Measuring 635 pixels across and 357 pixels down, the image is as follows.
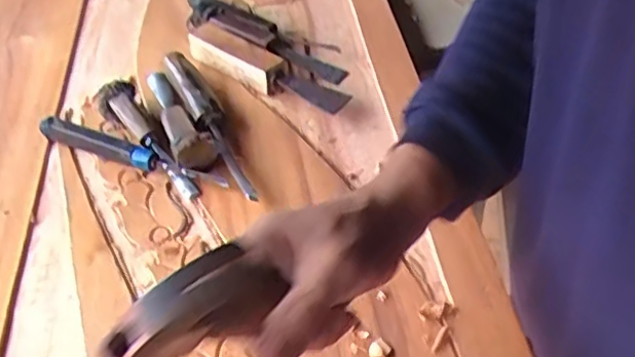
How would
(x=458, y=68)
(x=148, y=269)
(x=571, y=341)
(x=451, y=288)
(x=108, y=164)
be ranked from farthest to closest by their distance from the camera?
(x=108, y=164)
(x=148, y=269)
(x=451, y=288)
(x=458, y=68)
(x=571, y=341)

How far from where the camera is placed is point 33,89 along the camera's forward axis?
2.544ft

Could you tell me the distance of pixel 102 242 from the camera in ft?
1.997

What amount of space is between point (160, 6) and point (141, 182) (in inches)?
13.14

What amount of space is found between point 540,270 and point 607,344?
0.064 metres

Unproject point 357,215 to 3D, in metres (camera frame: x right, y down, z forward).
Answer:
(0.023, 0.022, 0.378)

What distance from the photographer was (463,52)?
1.475 feet

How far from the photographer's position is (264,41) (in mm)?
757

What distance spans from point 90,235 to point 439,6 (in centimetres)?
51.7

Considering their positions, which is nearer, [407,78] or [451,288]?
[451,288]

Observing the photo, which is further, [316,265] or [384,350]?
[384,350]

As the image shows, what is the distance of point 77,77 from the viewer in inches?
30.93

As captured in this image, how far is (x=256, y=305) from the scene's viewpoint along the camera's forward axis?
1.130ft

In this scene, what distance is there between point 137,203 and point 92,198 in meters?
0.048

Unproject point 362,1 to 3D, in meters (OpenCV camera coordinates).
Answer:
(0.056, -0.223, 0.821)

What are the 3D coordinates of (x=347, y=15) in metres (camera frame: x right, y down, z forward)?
(0.037, -0.201, 0.803)

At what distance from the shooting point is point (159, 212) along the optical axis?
0.618m

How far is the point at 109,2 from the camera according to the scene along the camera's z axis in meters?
0.896

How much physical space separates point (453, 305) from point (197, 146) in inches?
11.05

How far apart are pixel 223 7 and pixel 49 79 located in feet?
0.755

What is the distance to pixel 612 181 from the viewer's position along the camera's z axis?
307 mm

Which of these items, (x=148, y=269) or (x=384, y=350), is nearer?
(x=384, y=350)

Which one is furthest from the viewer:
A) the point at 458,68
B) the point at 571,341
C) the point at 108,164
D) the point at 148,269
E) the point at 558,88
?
the point at 108,164
